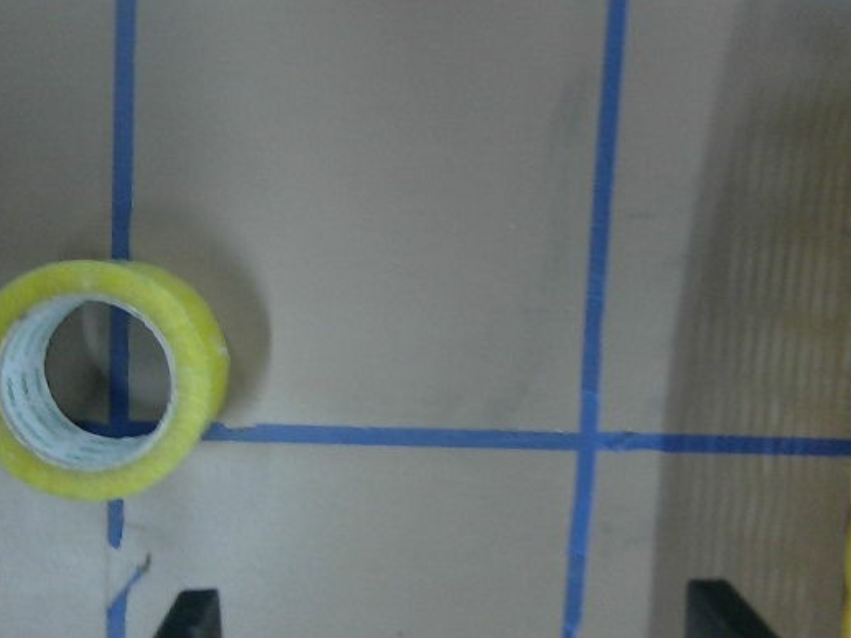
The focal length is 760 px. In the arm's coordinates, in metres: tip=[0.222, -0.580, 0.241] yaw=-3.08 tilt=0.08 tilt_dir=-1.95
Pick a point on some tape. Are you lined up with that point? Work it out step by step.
Tape: pixel (61, 457)
Where the gripper would land: (404, 426)
Error right in the image ≈ -0.159 m
Error up in the image ≈ -0.003 m
Image right, in the arm's axes = (cos(yaw), sin(yaw)) = (cos(-3.08), sin(-3.08)) = (-0.998, -0.062)
Image up, in the arm's axes = (-sin(yaw), cos(yaw)) = (0.062, -0.998)
Move = error right * image right + error up * image up = -0.159 * (-0.998, -0.062) + (-0.003) * (0.062, -0.998) = (0.158, 0.013) m
Target = tip + move = (0.222, -0.580) + (0.158, 0.013) = (0.380, -0.567) m
Distance to move = sqrt(0.158^2 + 0.013^2) = 0.159 m
Lined up (within 0.02 m)? 0.159 >= 0.02, so no
